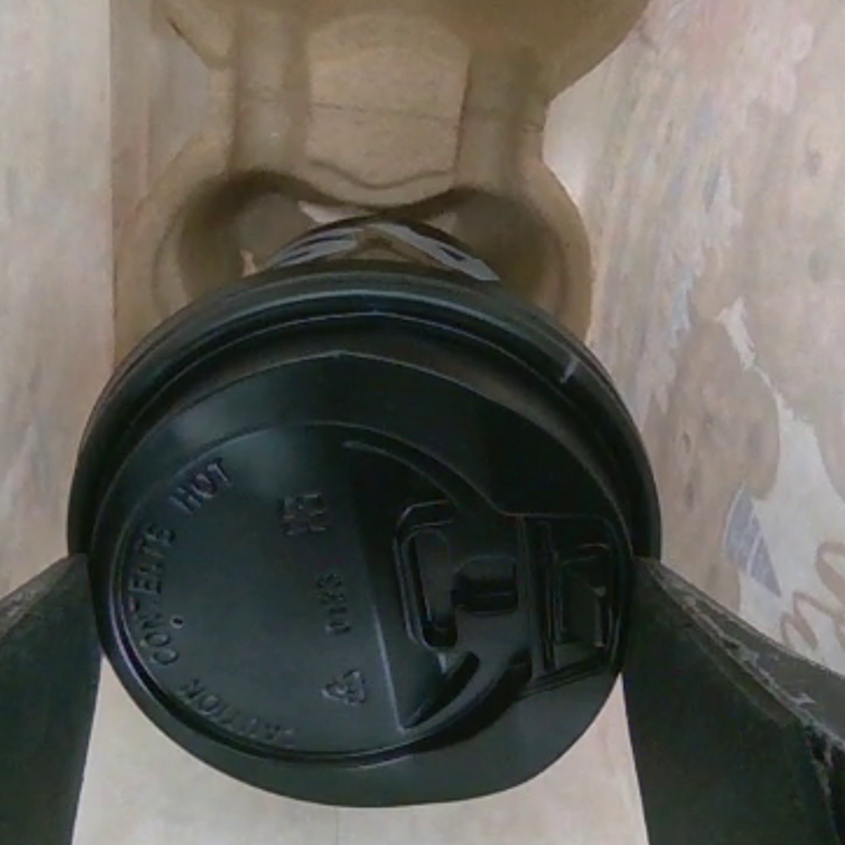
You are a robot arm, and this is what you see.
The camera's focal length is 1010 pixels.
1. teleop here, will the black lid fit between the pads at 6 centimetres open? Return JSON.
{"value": false}
